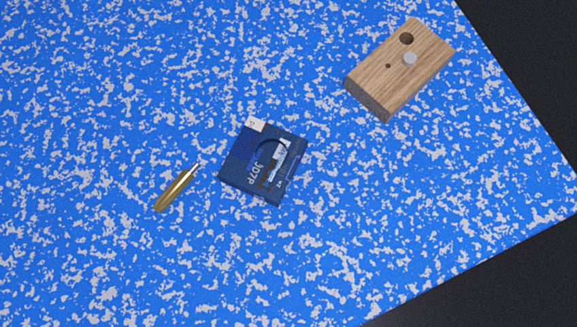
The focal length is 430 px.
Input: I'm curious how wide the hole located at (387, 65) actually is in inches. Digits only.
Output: 0.2
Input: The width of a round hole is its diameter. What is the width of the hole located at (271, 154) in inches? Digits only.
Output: 1.1
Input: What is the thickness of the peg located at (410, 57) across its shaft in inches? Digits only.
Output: 0.5
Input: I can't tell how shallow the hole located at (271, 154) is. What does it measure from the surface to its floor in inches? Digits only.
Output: 0.3
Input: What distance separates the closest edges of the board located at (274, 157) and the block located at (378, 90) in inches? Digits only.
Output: 2.6
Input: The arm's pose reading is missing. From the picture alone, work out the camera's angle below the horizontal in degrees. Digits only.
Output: 72
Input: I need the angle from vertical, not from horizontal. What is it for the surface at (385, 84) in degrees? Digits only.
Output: 90
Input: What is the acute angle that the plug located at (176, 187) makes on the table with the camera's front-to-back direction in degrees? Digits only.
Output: 38
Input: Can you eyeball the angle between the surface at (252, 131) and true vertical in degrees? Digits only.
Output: 90
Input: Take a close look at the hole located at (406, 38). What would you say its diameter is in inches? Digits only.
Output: 0.5
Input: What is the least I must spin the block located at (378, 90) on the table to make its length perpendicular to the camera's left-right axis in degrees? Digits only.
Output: 45
